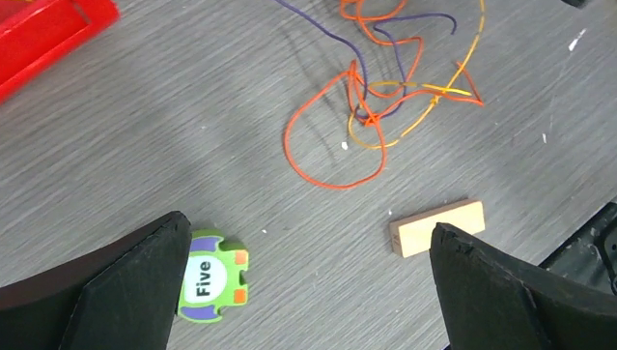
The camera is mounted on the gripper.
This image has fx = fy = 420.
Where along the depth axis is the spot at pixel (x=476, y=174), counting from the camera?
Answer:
33.2 cm
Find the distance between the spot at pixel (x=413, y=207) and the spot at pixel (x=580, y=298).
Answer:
24.4 cm
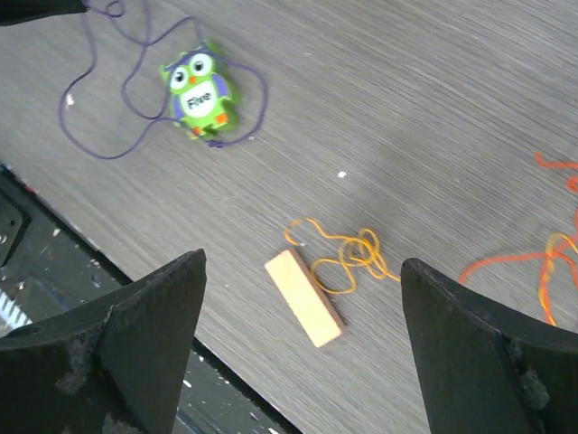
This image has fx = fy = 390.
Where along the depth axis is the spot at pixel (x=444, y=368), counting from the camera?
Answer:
9.9 cm
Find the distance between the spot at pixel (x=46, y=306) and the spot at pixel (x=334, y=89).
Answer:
35.3 cm
